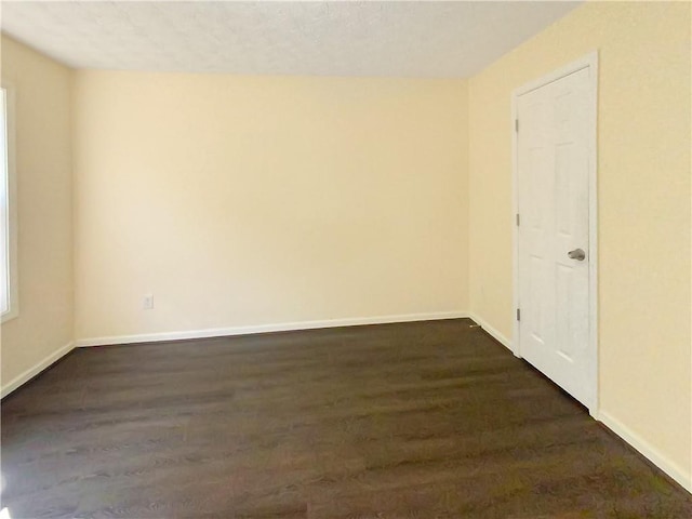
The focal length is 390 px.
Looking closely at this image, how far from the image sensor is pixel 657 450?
1898mm

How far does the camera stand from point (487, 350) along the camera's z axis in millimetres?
3336

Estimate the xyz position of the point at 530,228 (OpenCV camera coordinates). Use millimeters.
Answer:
(1402, -234, 2969)

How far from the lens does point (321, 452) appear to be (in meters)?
2.02

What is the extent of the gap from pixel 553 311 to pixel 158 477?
2581 millimetres

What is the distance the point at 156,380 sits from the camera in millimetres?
2910

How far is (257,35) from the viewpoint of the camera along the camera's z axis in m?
2.77

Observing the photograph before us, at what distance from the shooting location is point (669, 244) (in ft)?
5.96

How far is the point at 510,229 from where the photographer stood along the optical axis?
3.27 metres

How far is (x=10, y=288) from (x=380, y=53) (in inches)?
128

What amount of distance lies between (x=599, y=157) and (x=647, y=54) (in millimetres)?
526

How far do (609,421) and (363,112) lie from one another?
3.17m

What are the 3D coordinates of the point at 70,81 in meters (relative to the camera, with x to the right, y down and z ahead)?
(-2.40, -1.55, 3.41)

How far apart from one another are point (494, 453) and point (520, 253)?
1.67 meters

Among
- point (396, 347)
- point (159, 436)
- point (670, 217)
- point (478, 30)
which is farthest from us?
point (396, 347)

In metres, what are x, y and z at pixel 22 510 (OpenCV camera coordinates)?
(-1.37, 1.07, 1.65)

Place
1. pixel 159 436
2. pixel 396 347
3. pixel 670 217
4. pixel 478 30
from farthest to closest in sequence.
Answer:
pixel 396 347
pixel 478 30
pixel 159 436
pixel 670 217

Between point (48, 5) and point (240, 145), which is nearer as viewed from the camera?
point (48, 5)

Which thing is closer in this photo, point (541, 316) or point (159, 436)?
point (159, 436)

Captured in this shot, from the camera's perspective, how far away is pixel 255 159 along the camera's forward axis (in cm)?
373

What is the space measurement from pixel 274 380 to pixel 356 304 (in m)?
1.41

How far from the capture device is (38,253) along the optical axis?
3.04m

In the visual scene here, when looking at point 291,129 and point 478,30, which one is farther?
point 291,129
